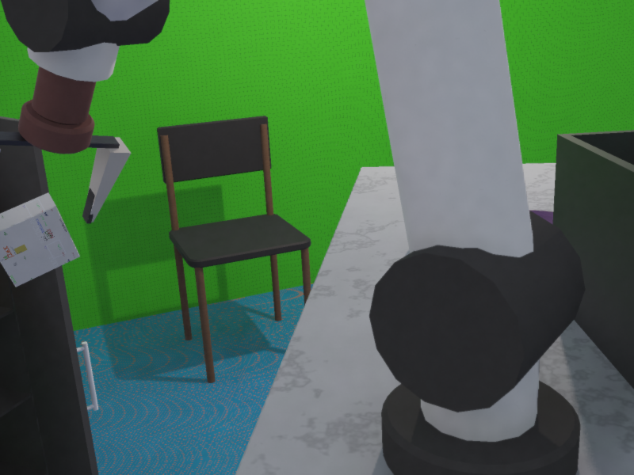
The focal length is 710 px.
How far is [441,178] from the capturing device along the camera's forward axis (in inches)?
16.09

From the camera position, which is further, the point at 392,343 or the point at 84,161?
the point at 84,161

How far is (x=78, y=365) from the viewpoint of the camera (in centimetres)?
139.6

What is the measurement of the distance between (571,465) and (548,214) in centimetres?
55.6

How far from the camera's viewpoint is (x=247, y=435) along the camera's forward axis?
2153 millimetres

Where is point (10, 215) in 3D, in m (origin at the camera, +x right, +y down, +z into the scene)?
(-0.321, -0.023, 0.740)

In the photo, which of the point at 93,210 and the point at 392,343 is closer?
the point at 392,343

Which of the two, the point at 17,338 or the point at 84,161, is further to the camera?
the point at 84,161

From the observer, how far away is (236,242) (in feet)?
8.163

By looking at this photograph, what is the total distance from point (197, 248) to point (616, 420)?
2034 millimetres

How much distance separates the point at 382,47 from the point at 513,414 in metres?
0.241

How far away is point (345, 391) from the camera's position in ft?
1.914

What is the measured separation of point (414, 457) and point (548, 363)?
0.712 ft

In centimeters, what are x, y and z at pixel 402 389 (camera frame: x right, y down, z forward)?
(6.2, 11.1, 51.5)

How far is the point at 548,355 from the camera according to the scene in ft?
2.043

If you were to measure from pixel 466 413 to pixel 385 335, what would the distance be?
0.071 metres

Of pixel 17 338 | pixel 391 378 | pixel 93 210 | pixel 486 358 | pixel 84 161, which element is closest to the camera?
pixel 486 358

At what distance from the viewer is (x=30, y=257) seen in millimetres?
770

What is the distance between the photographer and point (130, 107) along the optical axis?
2805mm

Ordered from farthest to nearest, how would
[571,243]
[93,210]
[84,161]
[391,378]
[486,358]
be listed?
[84,161], [93,210], [571,243], [391,378], [486,358]

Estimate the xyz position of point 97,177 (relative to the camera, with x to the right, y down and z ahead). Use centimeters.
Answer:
(-23.9, -6.5, 76.7)

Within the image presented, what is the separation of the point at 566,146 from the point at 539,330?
0.331 meters

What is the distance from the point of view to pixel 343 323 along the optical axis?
71.0 centimetres
